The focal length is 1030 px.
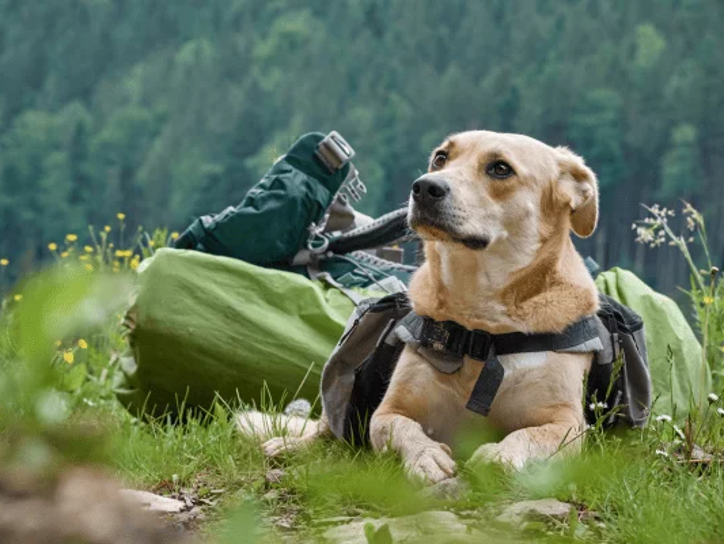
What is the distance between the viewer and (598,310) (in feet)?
10.9

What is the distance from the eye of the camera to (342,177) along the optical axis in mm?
4559

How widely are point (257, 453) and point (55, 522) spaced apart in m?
2.68

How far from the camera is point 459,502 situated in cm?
251

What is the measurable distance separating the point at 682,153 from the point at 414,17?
21.2 m

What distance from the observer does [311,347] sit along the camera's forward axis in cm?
417

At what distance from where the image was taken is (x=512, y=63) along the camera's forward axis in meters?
59.3

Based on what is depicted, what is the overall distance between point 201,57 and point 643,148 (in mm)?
30208

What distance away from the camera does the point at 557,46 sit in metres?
59.2

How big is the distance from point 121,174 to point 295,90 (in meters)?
11.9

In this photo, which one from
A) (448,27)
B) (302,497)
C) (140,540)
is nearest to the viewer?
(140,540)

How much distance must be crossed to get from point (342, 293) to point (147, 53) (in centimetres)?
6764

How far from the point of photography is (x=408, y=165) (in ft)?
180

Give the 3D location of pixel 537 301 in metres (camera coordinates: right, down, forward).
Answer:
(0.54, 0.09, 3.19)

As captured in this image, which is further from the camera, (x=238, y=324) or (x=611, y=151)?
(x=611, y=151)

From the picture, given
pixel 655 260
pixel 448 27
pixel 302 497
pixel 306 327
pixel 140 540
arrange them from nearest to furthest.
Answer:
pixel 140 540 < pixel 302 497 < pixel 306 327 < pixel 655 260 < pixel 448 27

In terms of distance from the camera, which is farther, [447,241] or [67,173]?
[67,173]

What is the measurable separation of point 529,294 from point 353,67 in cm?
6285

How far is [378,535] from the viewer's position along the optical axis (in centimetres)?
191

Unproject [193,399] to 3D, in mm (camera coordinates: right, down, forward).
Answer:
(-692, 522, 4250)

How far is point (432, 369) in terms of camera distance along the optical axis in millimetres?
3184

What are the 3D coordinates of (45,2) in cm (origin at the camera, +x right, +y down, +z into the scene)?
(-2030, -1729, 6643)

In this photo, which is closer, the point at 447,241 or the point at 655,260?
the point at 447,241
